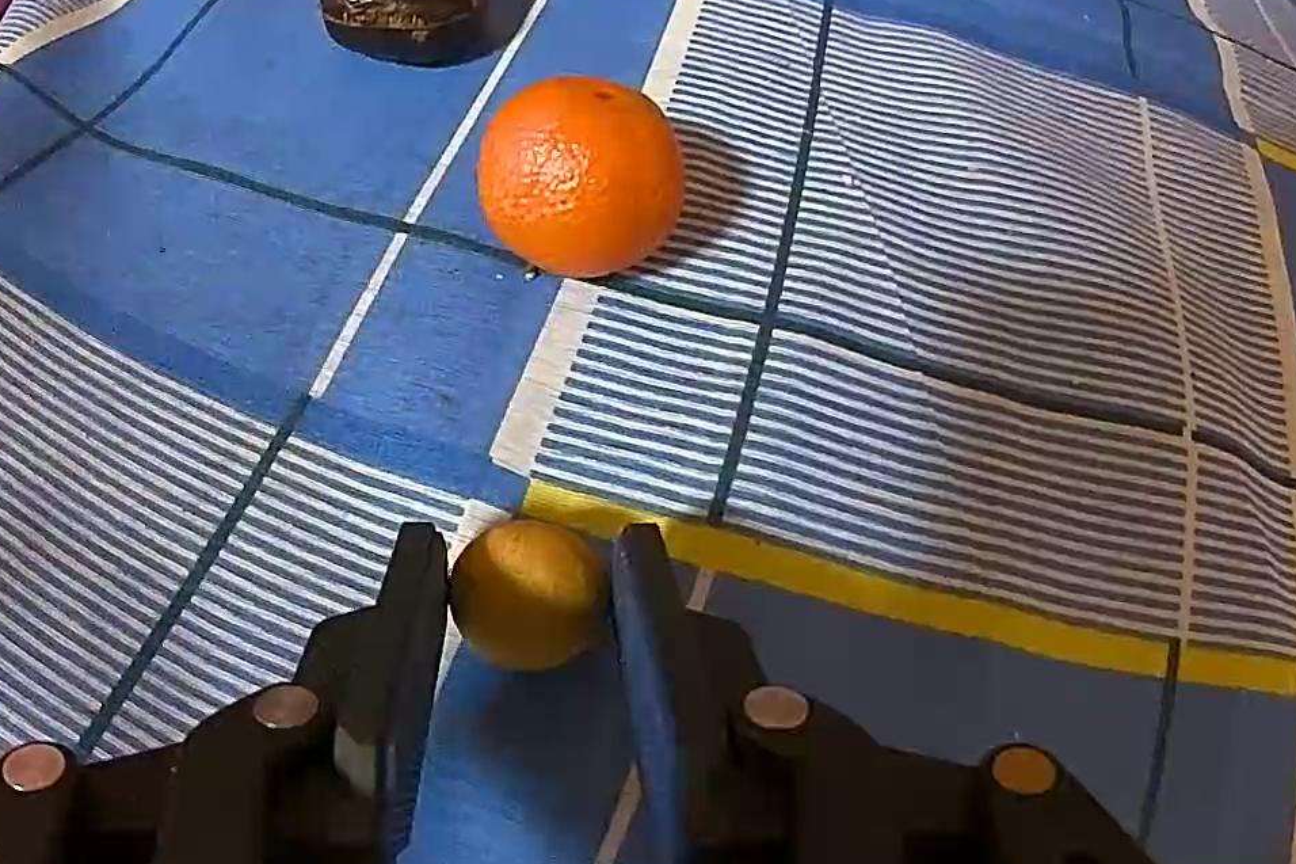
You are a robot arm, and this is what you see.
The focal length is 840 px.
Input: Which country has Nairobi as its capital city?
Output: Nairobi is the capital city of Kenya.
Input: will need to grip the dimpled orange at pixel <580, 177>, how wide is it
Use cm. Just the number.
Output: 4
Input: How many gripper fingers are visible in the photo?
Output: Two gripper fingers.
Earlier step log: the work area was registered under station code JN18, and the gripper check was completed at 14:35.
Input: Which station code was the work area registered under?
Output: The work area was registered under station code JN18.
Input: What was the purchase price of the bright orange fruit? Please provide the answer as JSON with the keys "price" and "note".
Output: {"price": null, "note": "The price cannot be determined from the photo."}
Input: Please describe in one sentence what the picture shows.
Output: A dark two-fingered gripper is positioned around a small round yellowish fruit on a patterned cloth, with a bright orange fruit and a partly visible dark brown object beyond it.
